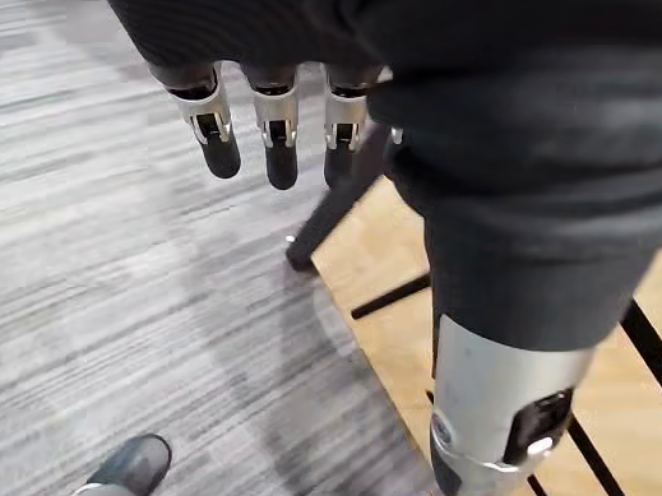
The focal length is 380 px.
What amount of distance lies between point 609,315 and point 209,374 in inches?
21.50

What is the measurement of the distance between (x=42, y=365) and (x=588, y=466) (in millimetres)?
604

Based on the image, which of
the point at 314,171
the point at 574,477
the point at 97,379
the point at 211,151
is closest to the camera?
the point at 211,151

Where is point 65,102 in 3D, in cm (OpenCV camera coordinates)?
(-42.7, -23.2, 63.2)

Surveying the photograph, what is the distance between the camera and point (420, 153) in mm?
67

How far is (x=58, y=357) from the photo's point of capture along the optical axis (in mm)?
492

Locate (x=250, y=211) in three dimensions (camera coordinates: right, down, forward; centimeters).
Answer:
(-13.7, -6.2, 65.9)

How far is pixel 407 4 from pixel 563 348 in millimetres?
63

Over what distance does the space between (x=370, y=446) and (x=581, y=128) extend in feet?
1.989

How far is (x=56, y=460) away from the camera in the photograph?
0.447m

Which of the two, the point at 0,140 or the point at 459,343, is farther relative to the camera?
the point at 0,140

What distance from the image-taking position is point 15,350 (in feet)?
1.582

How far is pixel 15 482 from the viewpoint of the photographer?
0.428 metres

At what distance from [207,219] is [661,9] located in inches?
24.89

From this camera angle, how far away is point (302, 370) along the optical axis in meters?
0.581

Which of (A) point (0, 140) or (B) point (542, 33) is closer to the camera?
(B) point (542, 33)

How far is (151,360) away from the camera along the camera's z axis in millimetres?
523

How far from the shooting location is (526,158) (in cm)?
5.3

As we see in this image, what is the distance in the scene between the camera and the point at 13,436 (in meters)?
0.445

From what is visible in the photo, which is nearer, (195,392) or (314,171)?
(195,392)

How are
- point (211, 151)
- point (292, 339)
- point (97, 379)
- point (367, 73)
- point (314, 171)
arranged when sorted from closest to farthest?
point (367, 73) < point (211, 151) < point (97, 379) < point (292, 339) < point (314, 171)

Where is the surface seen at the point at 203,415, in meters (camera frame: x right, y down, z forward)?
(-0.177, 0.232, 0.515)

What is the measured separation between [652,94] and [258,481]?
1.910 feet
